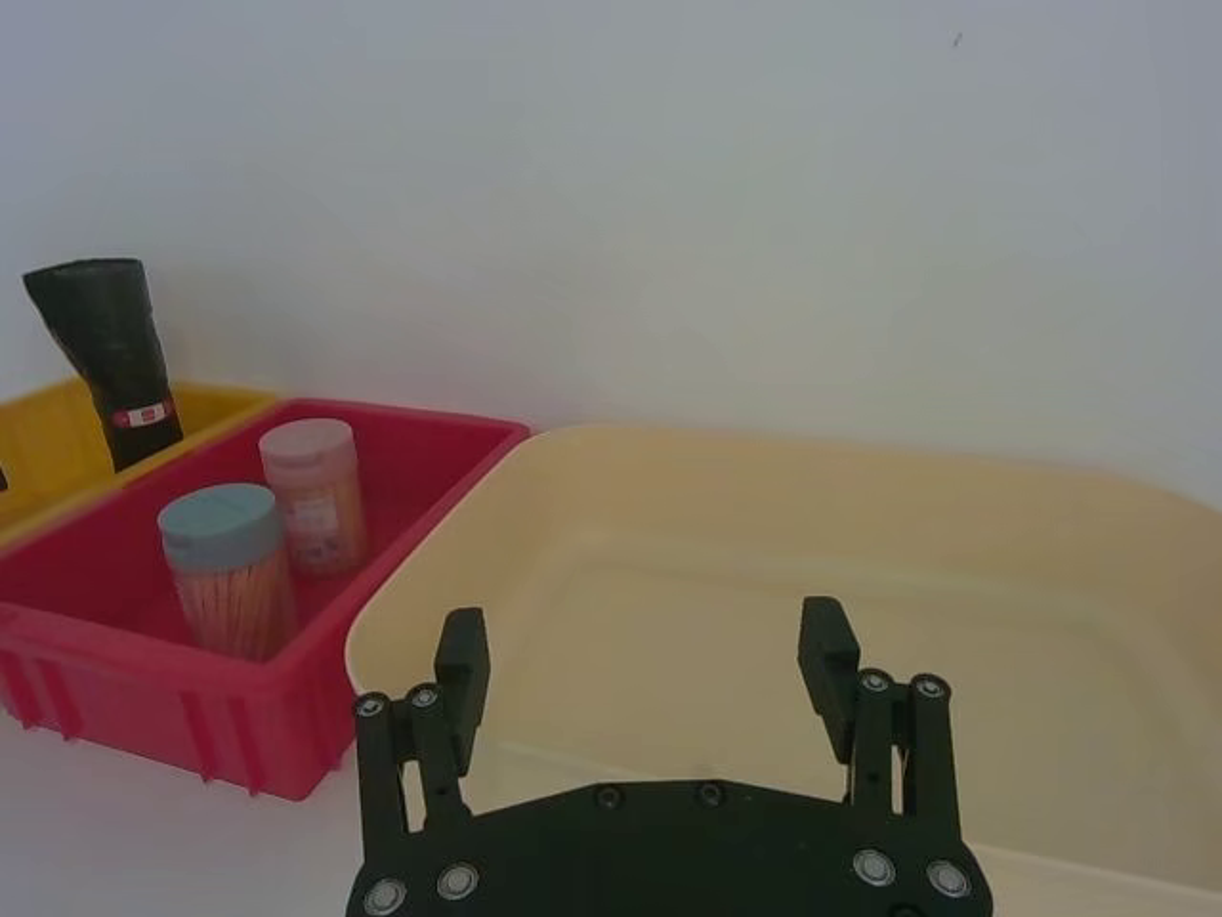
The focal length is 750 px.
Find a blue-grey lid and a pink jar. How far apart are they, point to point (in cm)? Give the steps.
Blue-grey lid: at (222, 526), depth ~ 32.6 cm
Pink jar: at (312, 472), depth ~ 40.0 cm
Gap across the image ~ 2.4 cm
Depth gap = 40.0 - 32.6 = 7.4 cm
Distance = sqrt(gap across the image**2 + depth gap**2) = sqrt(2.4**2 + 7.4**2) = 7.8 cm
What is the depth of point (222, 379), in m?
0.53
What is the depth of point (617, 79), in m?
0.38
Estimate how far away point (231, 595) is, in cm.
33.3
